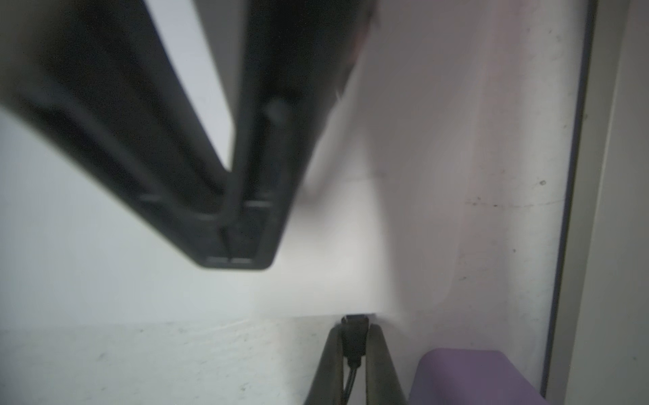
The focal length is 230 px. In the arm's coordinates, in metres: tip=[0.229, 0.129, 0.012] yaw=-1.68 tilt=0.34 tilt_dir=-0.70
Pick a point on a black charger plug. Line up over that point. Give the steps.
Black charger plug: pixel (354, 342)
Spot straight below the gripper: (334, 337)
Gap right in the picture ≈ 0.006 m
Gap up in the picture ≈ 0.004 m
Picture right, in the arm's axes = (cos(yaw), sin(yaw)) = (cos(-1.68), sin(-1.68)) = (-0.109, -0.994)
Picture up, in the arm's axes = (-sin(yaw), cos(yaw)) = (0.994, -0.109)
Move = gap right × picture right + gap up × picture up = 0.006 × (-0.109, -0.994) + 0.004 × (0.994, -0.109) = (0.003, -0.006) m
Target = tip + move = (0.229, 0.129) + (0.003, -0.006) = (0.232, 0.123) m
Distance to move = √(0.003² + (-0.006)²) = 0.007 m
Lined up to begin with (within 0.02 m)? 0.007 < 0.02, so yes
